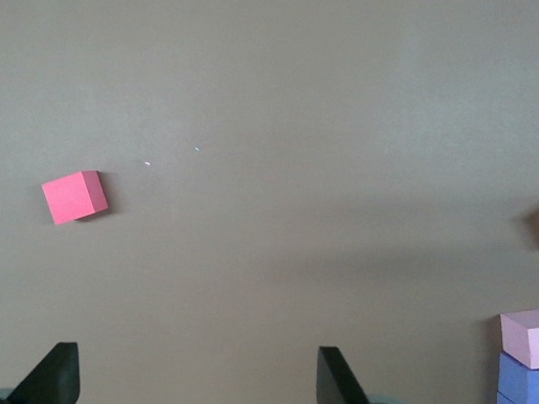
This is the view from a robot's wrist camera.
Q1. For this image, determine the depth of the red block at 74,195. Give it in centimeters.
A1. around 55.7 cm

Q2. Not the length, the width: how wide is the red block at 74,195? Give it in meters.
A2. around 0.075 m

